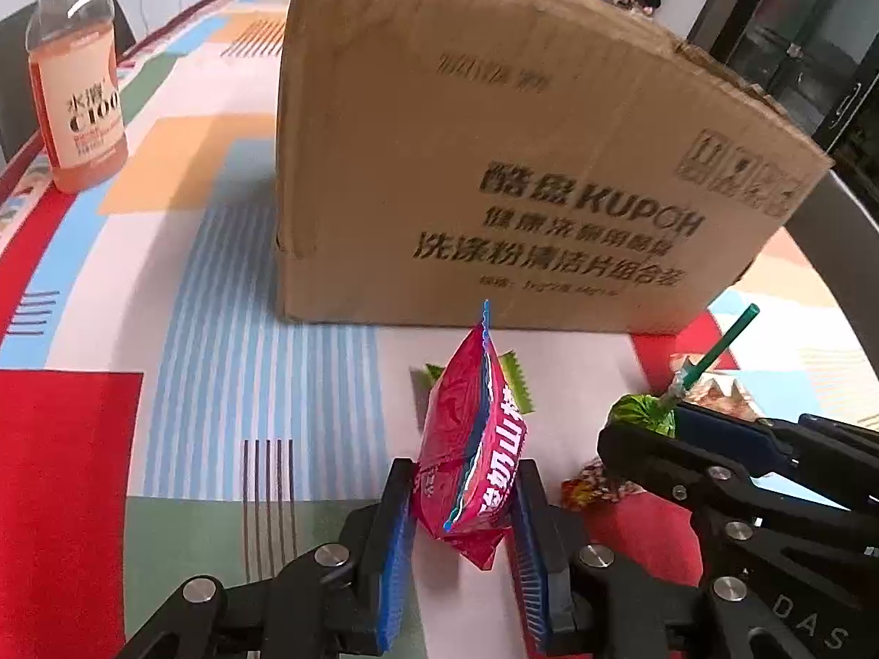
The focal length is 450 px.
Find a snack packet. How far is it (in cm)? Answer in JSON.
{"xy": [474, 424], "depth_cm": 9.9}
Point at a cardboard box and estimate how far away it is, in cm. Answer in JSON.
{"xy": [502, 137], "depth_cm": 12.5}
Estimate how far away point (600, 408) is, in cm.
21.4
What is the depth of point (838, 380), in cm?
31.7
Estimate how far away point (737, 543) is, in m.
0.081
